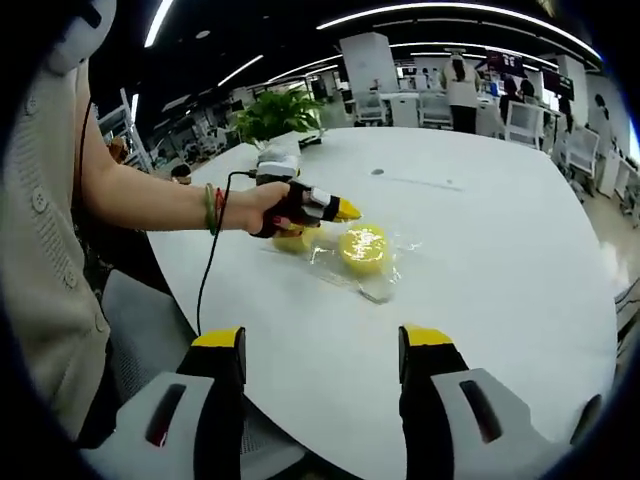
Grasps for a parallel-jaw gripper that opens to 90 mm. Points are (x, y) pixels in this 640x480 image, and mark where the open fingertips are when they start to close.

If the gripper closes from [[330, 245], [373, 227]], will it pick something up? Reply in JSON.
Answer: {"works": false, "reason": "slips"}

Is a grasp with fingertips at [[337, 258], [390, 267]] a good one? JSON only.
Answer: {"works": true}

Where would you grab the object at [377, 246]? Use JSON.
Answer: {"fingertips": [[337, 260], [391, 251]]}

